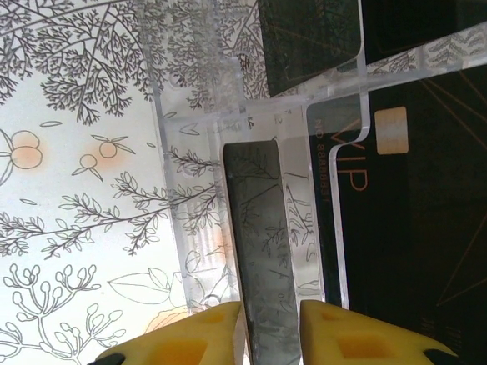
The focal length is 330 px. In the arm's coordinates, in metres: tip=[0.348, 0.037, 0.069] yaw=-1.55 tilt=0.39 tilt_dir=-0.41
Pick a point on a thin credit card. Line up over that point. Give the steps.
Thin credit card: at (438, 224)
Where the gripper would land: (250, 260)
Error right in the image ≈ 0.036 m
Error up in the image ≈ 0.028 m
Image right, in the arm's axes = (cos(yaw), sin(yaw)) = (cos(-1.55), sin(-1.55)) = (0.021, -1.000)
Image up, in the arm's axes = (-sin(yaw), cos(yaw)) = (1.000, 0.021)
Move = error right × image right + error up × image up = 0.036 × (0.021, -1.000) + 0.028 × (1.000, 0.021) = (0.029, -0.035) m
Target = tip + move = (0.348, 0.037) + (0.029, -0.035) = (0.377, 0.002) m
Distance to move = √(0.029² + (-0.035)²) = 0.045 m
Lined up before moving (within 0.02 m)? 0.045 ≥ 0.02, so no
